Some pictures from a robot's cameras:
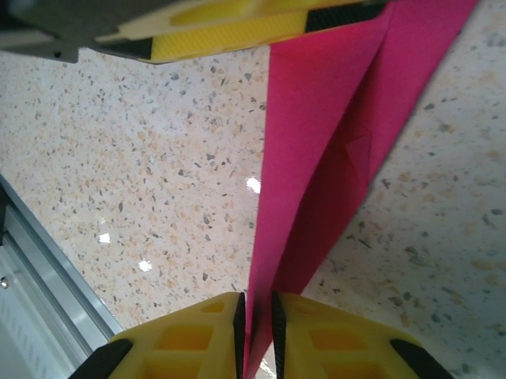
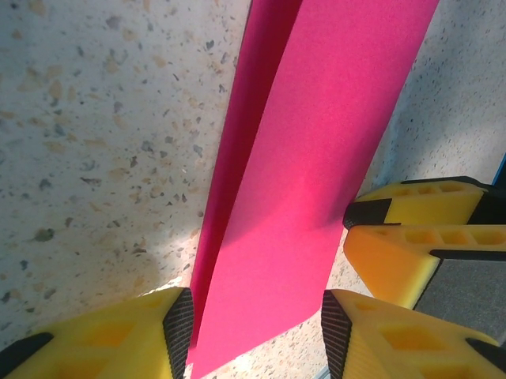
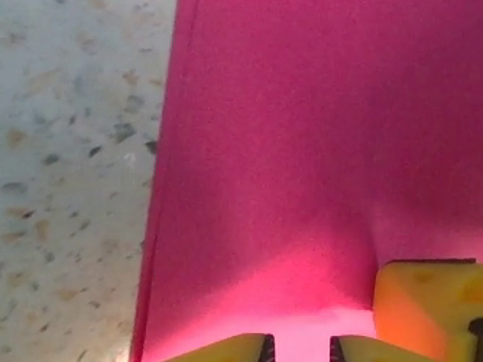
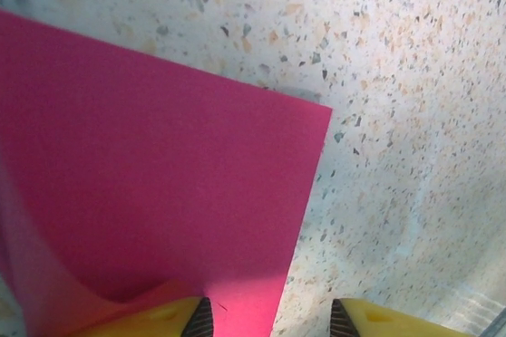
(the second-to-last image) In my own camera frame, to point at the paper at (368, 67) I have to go up.
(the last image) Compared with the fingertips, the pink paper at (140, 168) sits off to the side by 2.5 centimeters to the left.
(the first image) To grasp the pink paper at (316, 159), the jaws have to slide right.
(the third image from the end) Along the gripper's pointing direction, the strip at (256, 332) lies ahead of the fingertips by 3.2 centimeters.
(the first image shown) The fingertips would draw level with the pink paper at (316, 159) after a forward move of 2.3 centimeters.
